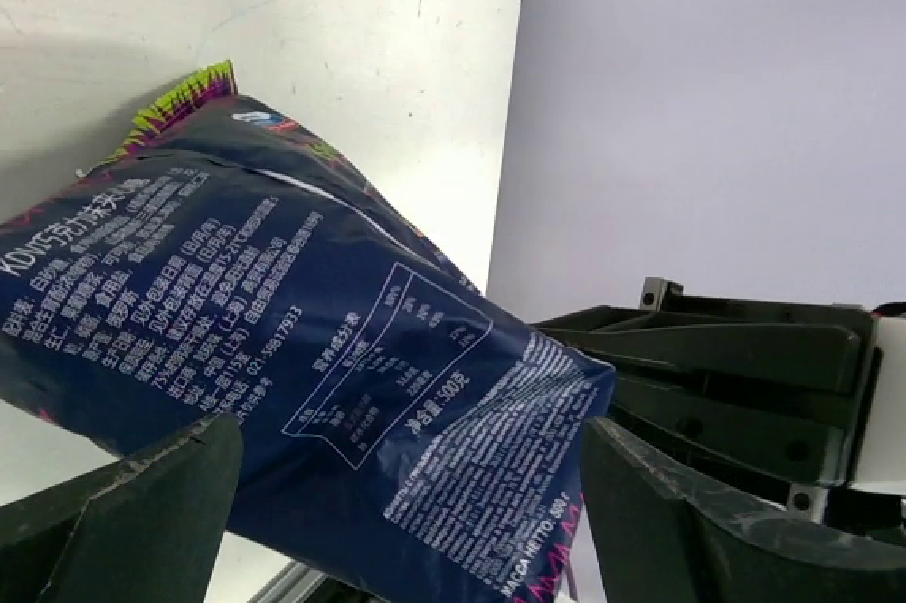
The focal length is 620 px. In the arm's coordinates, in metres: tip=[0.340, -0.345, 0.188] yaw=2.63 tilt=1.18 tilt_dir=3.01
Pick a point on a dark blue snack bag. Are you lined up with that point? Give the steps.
Dark blue snack bag: pixel (227, 269)
Going straight down, the gripper lands at: (214, 375)
Offset right in the picture ~ 0.020 m
Offset up in the picture ~ 0.022 m
Picture right, in the arm's axes = (cos(yaw), sin(yaw)) = (cos(2.63), sin(2.63)) = (-0.872, 0.490)
Picture up, in the arm's axes = (-sin(yaw), cos(yaw)) = (-0.490, -0.872)
Move = offset right * picture right + offset up * picture up = 0.020 * (-0.872, 0.490) + 0.022 * (-0.490, -0.872) = (-0.028, -0.009) m
Target = tip + move = (0.340, -0.345) + (-0.028, -0.009) = (0.312, -0.354) m
Distance to move = sqrt((-0.028)**2 + (-0.009)**2) = 0.029 m
Lined up (within 0.02 m)? 0.029 >= 0.02, so no
